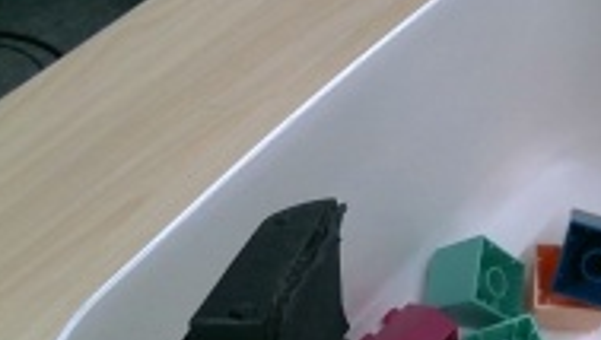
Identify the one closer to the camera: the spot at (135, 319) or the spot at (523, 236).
the spot at (135, 319)

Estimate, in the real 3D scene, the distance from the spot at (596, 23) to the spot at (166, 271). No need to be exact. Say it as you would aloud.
eight inches

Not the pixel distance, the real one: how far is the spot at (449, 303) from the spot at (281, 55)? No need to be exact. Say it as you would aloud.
eight inches

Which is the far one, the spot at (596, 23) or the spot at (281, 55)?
the spot at (281, 55)

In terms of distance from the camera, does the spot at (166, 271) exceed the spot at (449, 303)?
no

